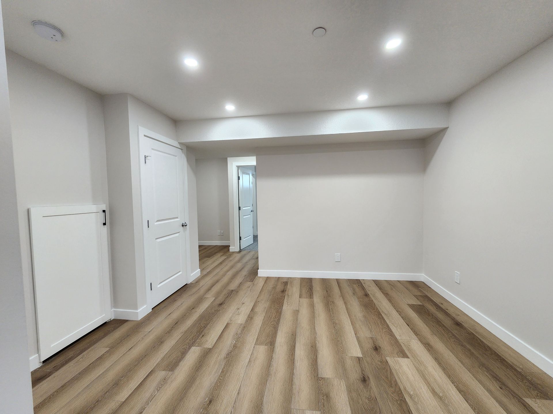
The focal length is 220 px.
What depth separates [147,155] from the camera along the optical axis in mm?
2488

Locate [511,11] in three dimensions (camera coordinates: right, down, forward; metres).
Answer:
(1.39, -1.15, 1.30)

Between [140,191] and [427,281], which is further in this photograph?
[427,281]

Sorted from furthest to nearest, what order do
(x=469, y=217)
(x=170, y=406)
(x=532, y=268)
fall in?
(x=469, y=217)
(x=532, y=268)
(x=170, y=406)

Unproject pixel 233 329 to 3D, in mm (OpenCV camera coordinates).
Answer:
(-415, 1175, 2111)

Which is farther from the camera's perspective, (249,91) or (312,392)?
(249,91)

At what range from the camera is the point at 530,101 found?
166 centimetres

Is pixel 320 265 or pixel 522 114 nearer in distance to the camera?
pixel 522 114

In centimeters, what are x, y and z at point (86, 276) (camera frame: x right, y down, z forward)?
(-178, 65, 207)

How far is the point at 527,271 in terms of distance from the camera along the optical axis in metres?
1.69

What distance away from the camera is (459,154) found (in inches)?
96.0

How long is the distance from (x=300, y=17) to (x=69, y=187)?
2291mm

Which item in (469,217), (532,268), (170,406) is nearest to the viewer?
(170,406)

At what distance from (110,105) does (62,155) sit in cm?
72

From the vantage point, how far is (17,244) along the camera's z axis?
0.79 meters

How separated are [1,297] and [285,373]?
157 cm

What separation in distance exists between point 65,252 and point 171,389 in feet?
4.76

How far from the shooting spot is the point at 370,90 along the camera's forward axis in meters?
2.24

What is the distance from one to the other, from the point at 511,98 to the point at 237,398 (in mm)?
3053

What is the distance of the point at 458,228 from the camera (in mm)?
2459

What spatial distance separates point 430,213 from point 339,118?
1795 mm

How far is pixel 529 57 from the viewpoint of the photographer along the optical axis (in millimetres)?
1652

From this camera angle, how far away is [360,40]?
5.02 feet
